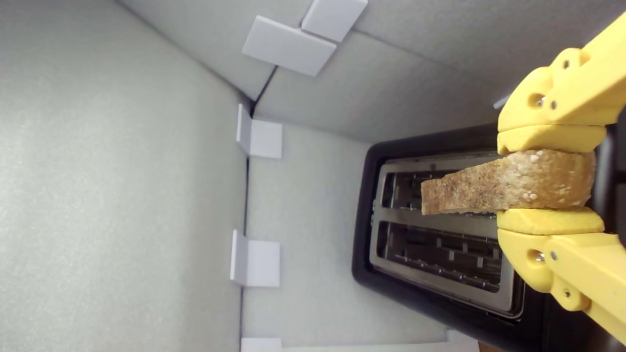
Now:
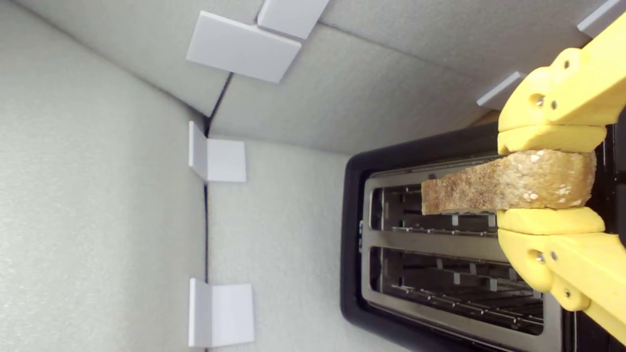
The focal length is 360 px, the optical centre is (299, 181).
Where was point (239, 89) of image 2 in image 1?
[282, 80]
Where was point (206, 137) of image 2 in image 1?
[251, 118]
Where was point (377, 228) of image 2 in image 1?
[387, 206]
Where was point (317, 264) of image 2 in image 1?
[334, 233]
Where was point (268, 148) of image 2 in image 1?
[301, 131]
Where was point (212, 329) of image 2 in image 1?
[247, 272]
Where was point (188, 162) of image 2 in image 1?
[235, 138]
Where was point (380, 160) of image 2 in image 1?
[395, 149]
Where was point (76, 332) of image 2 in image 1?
[155, 253]
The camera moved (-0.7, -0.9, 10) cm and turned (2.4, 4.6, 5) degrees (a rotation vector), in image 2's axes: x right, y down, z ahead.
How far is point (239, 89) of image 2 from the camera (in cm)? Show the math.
Match in image 1: (282, 80)
Lens distortion: small
Corrected for the turn = (282, 80) rotated by (-2.4, -4.6, -5) degrees = (245, 98)
Parallax in y = 98 - 89 = 9 px, too small to triangulate
Depth by eye ≈ 53.7 cm
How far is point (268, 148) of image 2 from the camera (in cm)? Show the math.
Match in image 1: (301, 131)
Lens distortion: small
Corrected for the turn = (301, 131) rotated by (-2.4, -4.6, -5) degrees = (268, 147)
Parallax in y = 147 - 148 = -1 px, too small to triangulate
Depth by eye ≈ 63.8 cm
